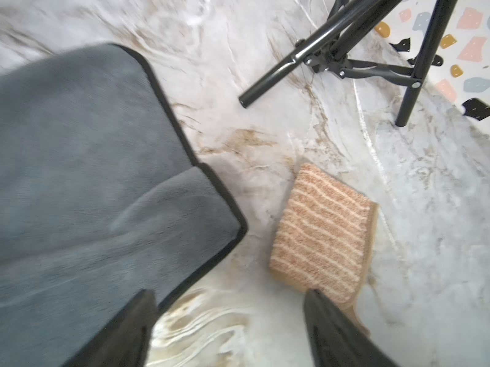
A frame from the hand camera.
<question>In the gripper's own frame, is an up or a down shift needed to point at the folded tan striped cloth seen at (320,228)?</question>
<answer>down</answer>
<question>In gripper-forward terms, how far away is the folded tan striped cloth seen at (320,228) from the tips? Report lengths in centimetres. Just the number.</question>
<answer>12.7</answer>
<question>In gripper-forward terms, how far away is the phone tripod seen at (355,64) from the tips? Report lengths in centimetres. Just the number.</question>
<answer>27.1</answer>
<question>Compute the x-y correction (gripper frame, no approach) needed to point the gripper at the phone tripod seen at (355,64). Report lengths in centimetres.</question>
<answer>17.4 right and 9.7 up</answer>
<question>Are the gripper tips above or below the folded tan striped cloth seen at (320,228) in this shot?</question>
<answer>below</answer>
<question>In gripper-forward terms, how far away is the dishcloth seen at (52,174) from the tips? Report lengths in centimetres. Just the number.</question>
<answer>10.2</answer>
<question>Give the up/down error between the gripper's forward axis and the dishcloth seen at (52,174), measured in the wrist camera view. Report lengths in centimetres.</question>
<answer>1.2 up</answer>
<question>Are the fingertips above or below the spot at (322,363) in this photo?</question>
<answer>above</answer>
